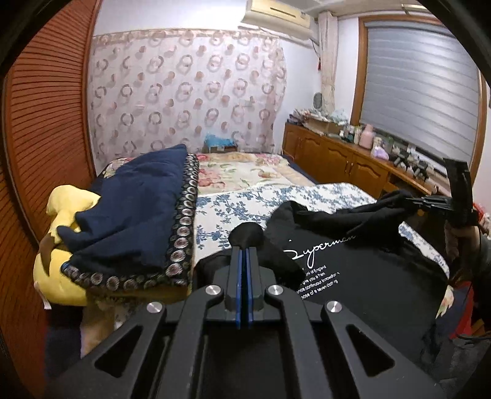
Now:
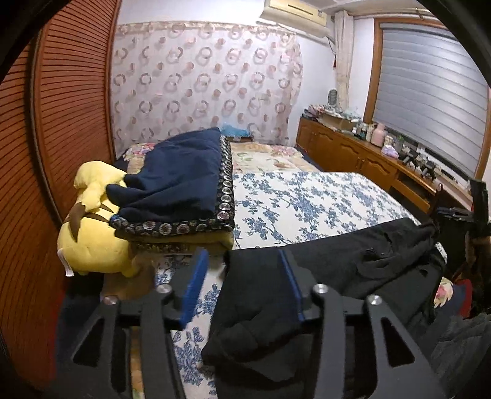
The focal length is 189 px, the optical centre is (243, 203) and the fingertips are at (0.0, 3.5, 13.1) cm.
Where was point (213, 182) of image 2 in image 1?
[161, 225]
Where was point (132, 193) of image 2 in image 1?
[79, 240]
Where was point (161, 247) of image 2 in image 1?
[115, 299]
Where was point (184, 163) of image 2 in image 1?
[135, 199]
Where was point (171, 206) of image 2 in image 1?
[115, 259]
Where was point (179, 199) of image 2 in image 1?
[120, 251]
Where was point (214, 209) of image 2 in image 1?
[163, 262]
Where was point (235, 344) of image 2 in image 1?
out of view
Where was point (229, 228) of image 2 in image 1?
[183, 284]
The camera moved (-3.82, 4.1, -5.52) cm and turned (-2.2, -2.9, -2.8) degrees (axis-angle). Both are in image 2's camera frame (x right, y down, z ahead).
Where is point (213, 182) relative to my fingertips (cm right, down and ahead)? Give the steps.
In image 1: (161, 225)
Lens distortion: too large to triangulate
Estimated depth: about 25.8 cm
Right of the camera: about -4.2 cm
Down from the camera: about -3.0 cm
From the fingertips = (right, down, depth) - fingertips = (-4.2, -3.0, 25.8) - (0.0, 3.5, 13.1) = (-4.2, -6.5, 12.7) cm
If I closed now, would that point be between the fingertips? no
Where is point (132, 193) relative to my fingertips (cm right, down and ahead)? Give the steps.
In image 1: (79, 240)
Lens distortion: too large to triangulate
Estimated depth: about 22.3 cm
Right of the camera: about -15.0 cm
Down from the camera: about -1.4 cm
From the fingertips = (right, down, depth) - fingertips = (-15.0, -1.4, 22.3) - (0.0, 3.5, 13.1) = (-15.0, -4.9, 9.2) cm
If I closed now, would that point be between the fingertips? no
